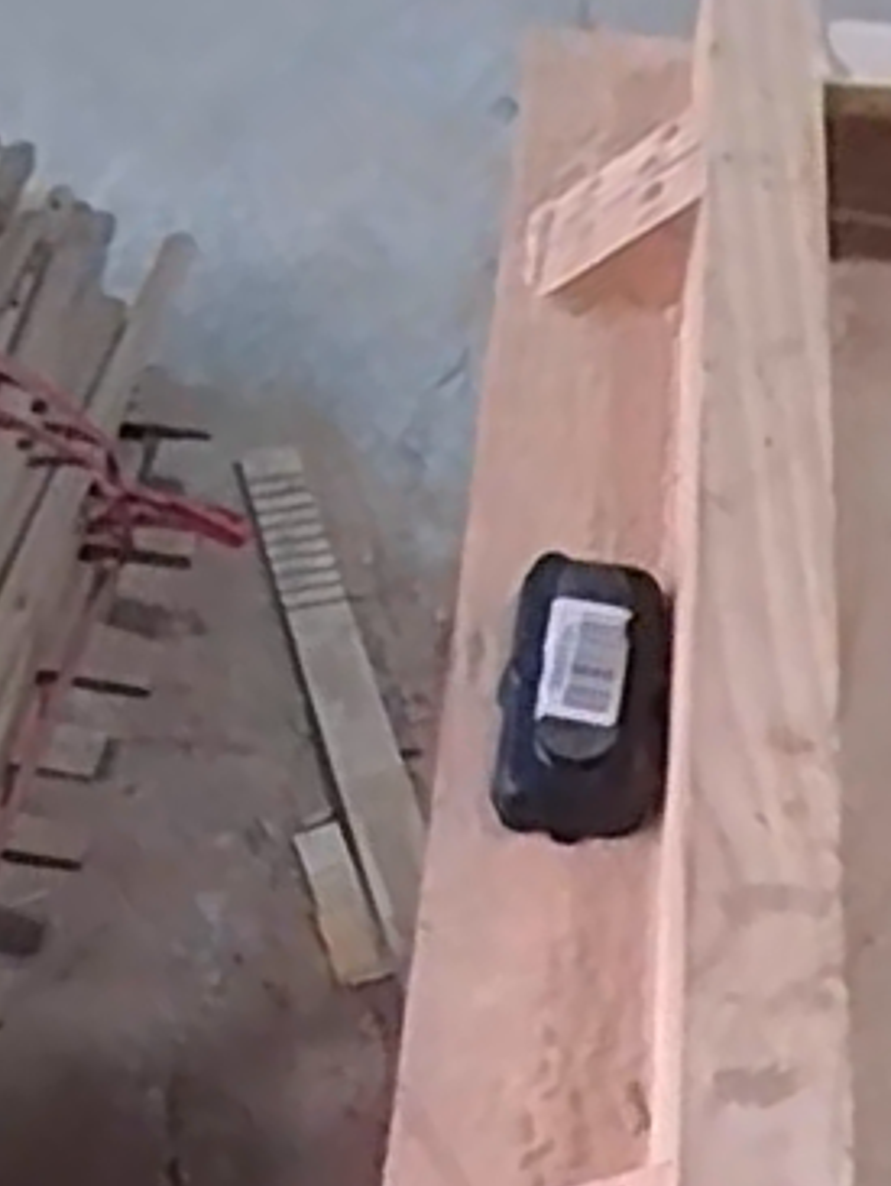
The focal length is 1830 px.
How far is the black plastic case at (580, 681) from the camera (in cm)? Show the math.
Opposite edges: (595, 560), (573, 845)
Real span ≈ 9.6 cm
Span in pixels = √((595 − 573)² + (845 − 560)²) = 286 px
Depth = focal length × real span ÷ span in pixels = 1830 × 9.6 ÷ 286 = 61.4 cm
